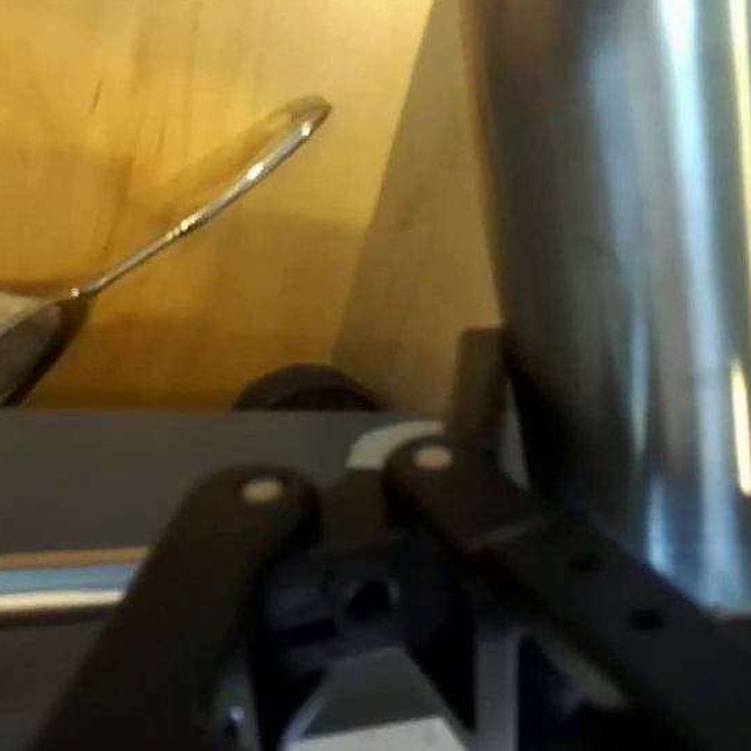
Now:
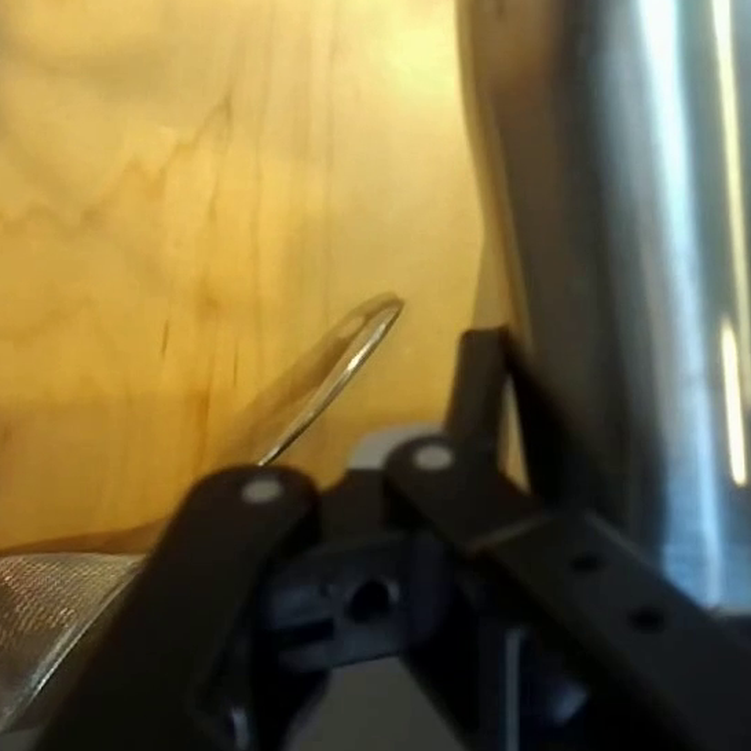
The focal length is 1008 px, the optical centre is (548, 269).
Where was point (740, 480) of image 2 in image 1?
moved
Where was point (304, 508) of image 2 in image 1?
on the gripper
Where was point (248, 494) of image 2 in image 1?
on the gripper
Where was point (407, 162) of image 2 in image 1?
out of view
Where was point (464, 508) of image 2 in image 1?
on the gripper
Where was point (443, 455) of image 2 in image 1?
on the gripper
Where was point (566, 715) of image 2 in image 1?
on the gripper
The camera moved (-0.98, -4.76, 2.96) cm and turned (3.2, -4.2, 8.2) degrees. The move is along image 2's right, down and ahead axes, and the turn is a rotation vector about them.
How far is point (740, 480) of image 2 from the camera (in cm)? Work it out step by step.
Same point in image 1: it moved, so can't triangulate
Depth by eye ≈ 12.5 cm
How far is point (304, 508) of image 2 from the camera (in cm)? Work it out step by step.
Same point in image 1: it moves with the camera, so can't triangulate
Depth by eye ≈ 11.1 cm
